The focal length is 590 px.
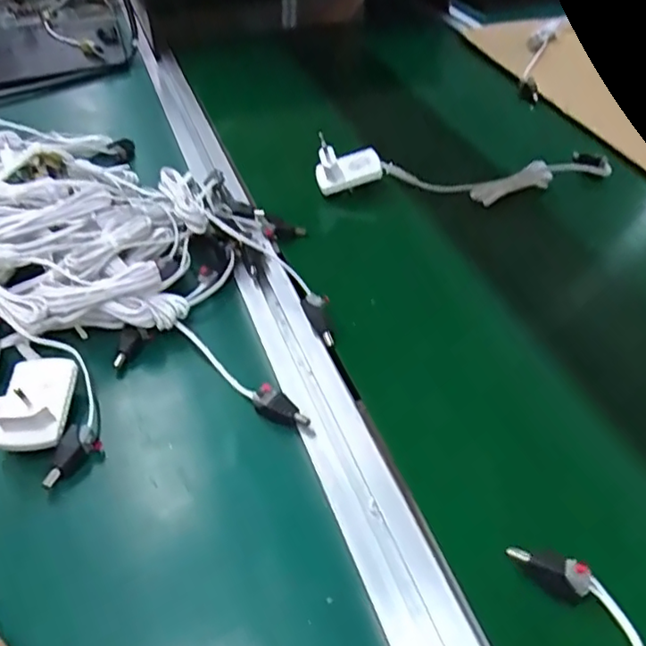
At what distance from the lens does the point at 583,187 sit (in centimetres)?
58.2

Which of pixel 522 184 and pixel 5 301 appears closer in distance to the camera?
pixel 5 301

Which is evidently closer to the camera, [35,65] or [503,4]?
[35,65]

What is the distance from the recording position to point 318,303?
425 mm

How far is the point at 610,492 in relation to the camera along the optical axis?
0.634 metres

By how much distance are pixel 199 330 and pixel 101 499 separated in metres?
0.145

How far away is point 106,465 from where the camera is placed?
35.7cm

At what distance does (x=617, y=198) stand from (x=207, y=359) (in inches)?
17.27

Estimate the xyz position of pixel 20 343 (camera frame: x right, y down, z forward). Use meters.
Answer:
(-0.212, 0.014, 0.411)

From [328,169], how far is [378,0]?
2.399ft

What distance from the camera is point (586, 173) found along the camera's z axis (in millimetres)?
576

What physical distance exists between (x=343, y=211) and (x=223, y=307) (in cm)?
18.6

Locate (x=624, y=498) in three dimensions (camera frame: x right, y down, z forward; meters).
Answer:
(0.322, 0.188, 0.629)

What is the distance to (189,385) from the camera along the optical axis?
395 mm

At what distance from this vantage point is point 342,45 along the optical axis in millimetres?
1145

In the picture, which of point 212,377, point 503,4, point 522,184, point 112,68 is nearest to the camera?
point 212,377

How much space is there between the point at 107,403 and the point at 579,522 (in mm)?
513

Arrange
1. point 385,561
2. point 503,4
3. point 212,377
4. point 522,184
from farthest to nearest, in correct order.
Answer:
1. point 503,4
2. point 522,184
3. point 212,377
4. point 385,561

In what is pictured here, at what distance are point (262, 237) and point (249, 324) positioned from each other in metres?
0.101

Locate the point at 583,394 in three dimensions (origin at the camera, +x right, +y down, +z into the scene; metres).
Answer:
(0.287, 0.079, 0.646)

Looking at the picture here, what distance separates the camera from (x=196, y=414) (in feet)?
1.244

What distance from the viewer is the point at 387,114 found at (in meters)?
0.902

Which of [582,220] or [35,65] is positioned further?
[35,65]
